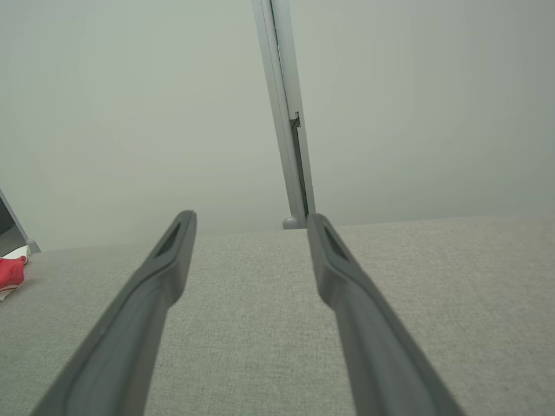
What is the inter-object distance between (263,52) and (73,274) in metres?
0.55

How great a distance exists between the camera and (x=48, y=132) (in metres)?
0.75

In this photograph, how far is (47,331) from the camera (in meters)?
0.30

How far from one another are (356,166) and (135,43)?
0.58 m

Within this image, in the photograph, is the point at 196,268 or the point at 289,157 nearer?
the point at 196,268

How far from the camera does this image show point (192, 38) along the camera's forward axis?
58.9cm

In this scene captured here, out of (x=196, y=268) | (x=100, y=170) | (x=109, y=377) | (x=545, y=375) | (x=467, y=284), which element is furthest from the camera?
(x=100, y=170)

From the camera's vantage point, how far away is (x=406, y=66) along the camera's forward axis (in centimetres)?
55.3

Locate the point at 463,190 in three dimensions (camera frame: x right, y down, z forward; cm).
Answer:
(40.2, -3.9, 63.8)

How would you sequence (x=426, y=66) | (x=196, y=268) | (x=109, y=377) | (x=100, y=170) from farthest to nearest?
1. (x=100, y=170)
2. (x=426, y=66)
3. (x=196, y=268)
4. (x=109, y=377)

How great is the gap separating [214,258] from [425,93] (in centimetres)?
51.1

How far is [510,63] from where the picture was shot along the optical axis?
1.718ft

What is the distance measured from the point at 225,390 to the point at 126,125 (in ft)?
2.29

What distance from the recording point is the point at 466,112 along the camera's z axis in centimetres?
57.2

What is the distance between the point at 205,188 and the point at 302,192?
257 mm

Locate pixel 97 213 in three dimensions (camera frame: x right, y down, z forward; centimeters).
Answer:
(-57.0, 1.7, 84.9)

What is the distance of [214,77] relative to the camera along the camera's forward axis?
0.62m

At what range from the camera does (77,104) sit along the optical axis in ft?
2.28

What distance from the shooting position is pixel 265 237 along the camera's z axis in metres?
0.44

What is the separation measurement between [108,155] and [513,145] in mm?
953

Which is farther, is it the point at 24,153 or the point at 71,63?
the point at 24,153

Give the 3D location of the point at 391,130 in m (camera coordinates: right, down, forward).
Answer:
(0.237, -0.164, 0.608)

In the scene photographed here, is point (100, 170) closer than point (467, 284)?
No
